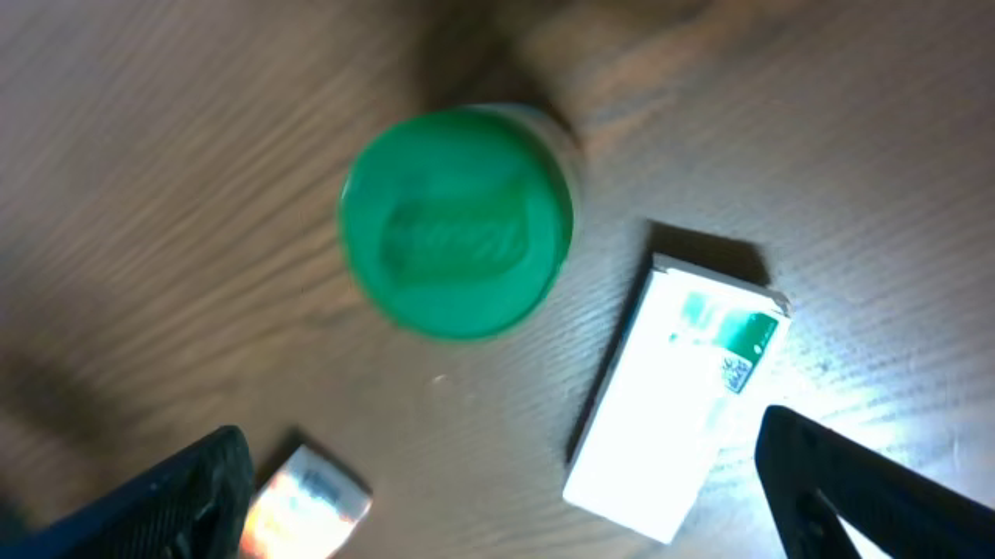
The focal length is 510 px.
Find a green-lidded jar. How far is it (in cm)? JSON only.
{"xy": [456, 221], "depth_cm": 13.5}
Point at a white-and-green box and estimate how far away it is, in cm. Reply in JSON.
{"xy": [670, 407], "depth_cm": 20.8}
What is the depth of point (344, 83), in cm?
22.0
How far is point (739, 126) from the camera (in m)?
0.189
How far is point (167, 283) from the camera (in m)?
0.283
